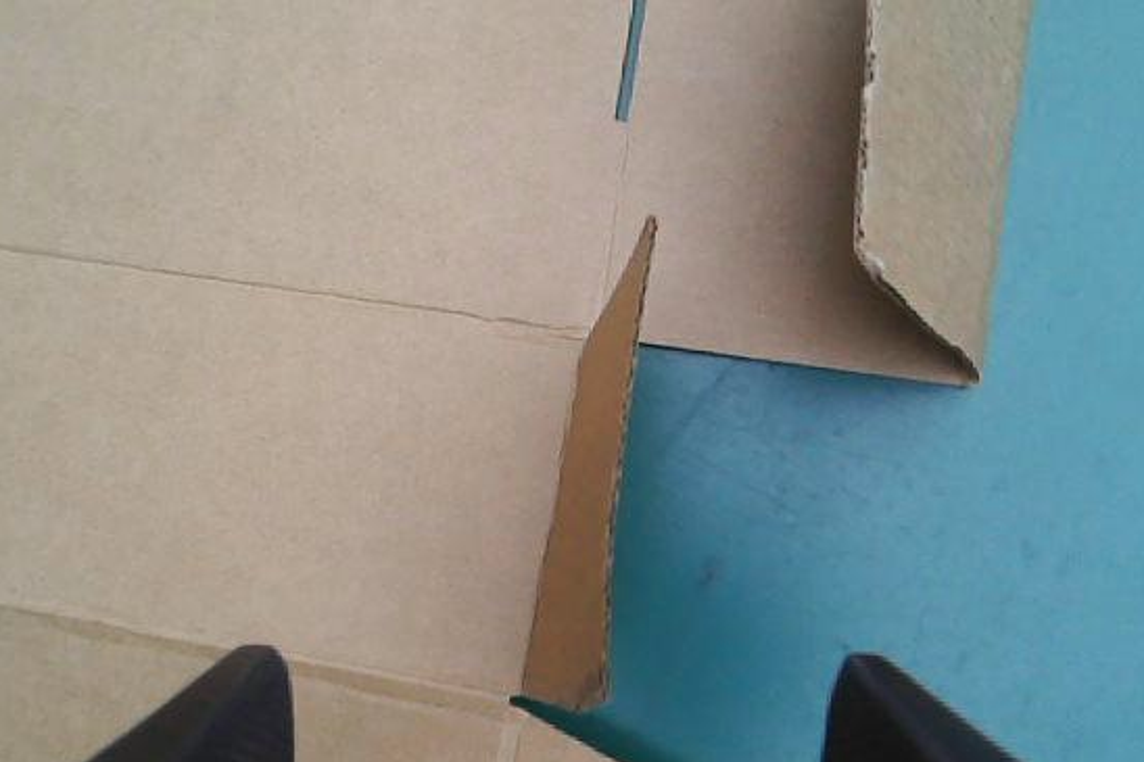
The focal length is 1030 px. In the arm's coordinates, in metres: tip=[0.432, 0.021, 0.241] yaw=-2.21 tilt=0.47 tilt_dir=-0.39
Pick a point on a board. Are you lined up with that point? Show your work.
Board: at (239, 376)
Where the gripper would land: (621, 625)
Gap right in the image ≈ -0.110 m
Gap up in the image ≈ 0.068 m
Image right, in the arm's axes = (cos(yaw), sin(yaw)) = (cos(-2.21), sin(-2.21)) = (-0.597, -0.803)
Image up, in the arm's axes = (-sin(yaw), cos(yaw)) = (0.803, -0.597)
Move = gap right · image right + gap up · image up = -0.110 · (-0.597, -0.803) + 0.068 · (0.803, -0.597) = (0.120, 0.048) m
Target = tip + move = (0.432, 0.021) + (0.120, 0.048) = (0.552, 0.069) m
Distance to move = √(0.120² + 0.048²) = 0.129 m
Lined up (within 0.02 m)? 0.129 ≥ 0.02, so no
